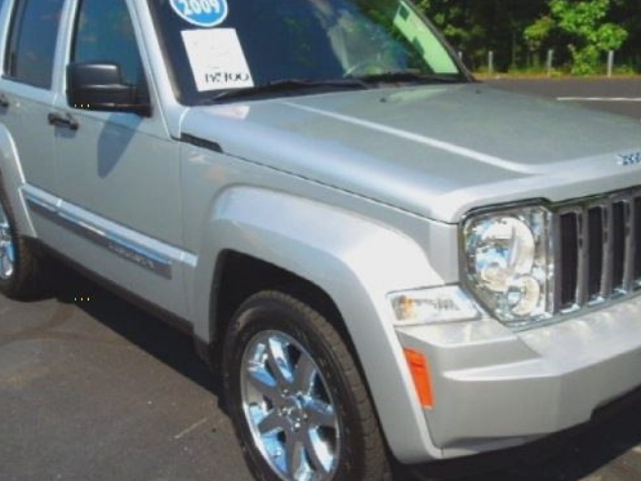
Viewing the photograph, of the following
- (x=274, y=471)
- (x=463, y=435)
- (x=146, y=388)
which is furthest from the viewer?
(x=146, y=388)

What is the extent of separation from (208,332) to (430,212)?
1.24 m

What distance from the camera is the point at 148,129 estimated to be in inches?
142

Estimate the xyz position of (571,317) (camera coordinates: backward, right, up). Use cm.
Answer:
(-275, 81, -25)

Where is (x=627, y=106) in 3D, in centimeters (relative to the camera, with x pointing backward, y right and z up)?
(-1635, 585, 256)

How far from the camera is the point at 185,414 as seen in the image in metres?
3.95

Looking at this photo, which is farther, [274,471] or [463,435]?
[274,471]

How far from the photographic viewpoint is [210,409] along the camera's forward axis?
4.00 metres

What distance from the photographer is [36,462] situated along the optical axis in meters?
3.58

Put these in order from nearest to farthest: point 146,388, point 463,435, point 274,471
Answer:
1. point 463,435
2. point 274,471
3. point 146,388

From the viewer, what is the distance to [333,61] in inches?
155

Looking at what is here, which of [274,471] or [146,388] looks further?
[146,388]

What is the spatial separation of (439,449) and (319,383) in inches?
22.3

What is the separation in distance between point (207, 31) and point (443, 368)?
6.44 feet

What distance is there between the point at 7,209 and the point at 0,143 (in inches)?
16.2

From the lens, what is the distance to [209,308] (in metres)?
3.35

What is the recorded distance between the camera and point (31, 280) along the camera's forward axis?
17.7 ft

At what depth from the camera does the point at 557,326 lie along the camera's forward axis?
2697 millimetres

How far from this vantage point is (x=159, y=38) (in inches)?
143

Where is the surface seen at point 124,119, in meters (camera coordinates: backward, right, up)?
(-3.77, -0.85, 0.53)

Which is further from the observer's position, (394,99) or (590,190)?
(394,99)

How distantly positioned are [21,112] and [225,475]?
2.50 m

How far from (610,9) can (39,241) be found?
1161 inches
